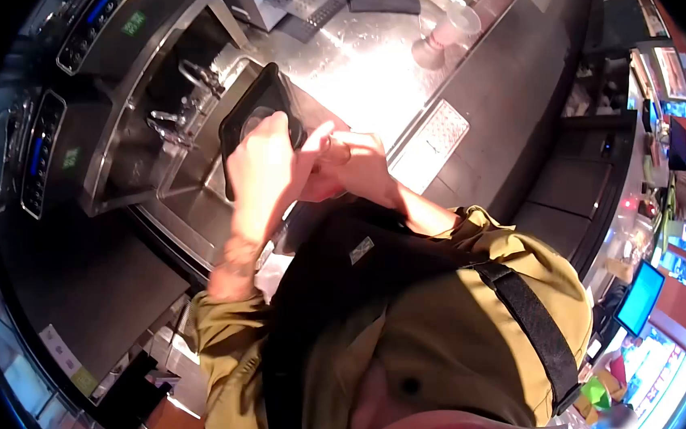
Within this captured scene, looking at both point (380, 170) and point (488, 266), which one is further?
point (380, 170)

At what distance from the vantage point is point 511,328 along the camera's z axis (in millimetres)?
147

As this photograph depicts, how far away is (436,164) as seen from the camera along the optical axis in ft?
4.42

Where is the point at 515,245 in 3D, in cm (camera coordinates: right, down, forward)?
(17.3, 2.9, 20.6)

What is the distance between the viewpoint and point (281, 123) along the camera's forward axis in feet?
0.79

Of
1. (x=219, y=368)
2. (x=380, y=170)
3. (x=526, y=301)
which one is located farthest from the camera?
(x=380, y=170)

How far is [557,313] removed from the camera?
0.429 feet

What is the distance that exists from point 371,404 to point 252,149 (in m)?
0.24

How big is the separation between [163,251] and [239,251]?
0.50 metres

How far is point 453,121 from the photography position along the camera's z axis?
4.383 feet

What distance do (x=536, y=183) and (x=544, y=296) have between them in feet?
5.40

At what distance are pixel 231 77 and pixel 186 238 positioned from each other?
0.43 meters

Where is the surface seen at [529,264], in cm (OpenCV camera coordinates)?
(17.9, 4.6, 18.6)

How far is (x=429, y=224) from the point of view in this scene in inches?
13.74

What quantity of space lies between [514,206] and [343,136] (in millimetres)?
1529

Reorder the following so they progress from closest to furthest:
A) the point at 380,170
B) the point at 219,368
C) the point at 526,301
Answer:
the point at 526,301 < the point at 219,368 < the point at 380,170

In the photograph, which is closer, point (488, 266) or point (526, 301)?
point (526, 301)

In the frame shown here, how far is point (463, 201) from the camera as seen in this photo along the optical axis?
52.13 inches

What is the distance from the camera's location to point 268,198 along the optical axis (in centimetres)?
23.9

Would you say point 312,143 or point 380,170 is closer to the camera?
point 312,143

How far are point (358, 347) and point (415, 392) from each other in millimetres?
52

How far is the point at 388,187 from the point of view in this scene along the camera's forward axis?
0.31 m

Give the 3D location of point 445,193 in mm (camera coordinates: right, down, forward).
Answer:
(587, -122, 1341)
